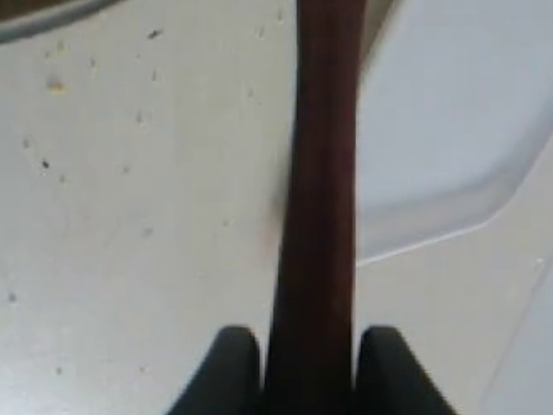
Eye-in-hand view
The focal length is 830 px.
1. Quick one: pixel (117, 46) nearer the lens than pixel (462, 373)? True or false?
true
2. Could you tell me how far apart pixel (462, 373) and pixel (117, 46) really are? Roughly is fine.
51 cm
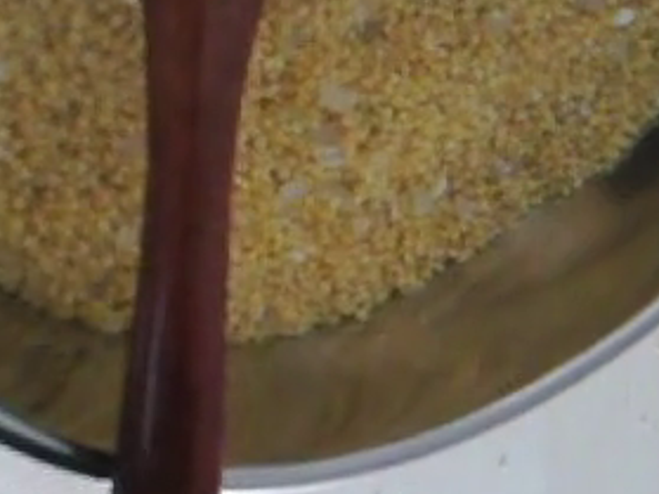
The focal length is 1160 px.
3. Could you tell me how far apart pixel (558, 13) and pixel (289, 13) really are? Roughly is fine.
3 cm
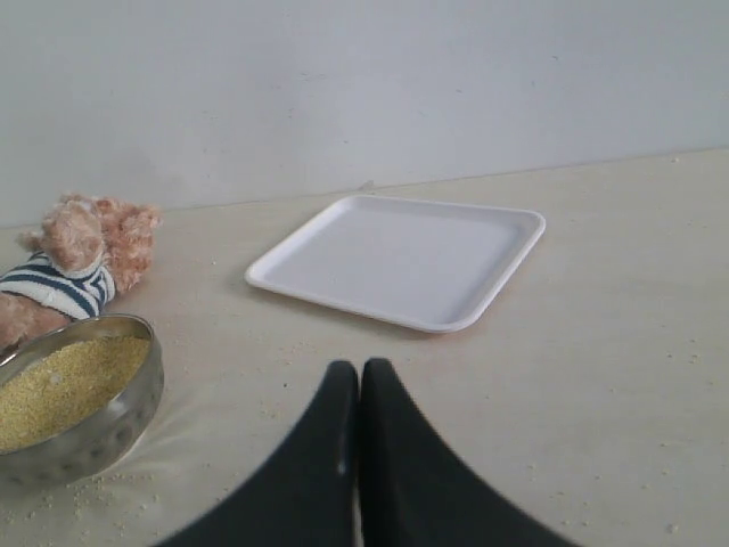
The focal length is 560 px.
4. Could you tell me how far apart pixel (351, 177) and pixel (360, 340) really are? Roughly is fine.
30 cm
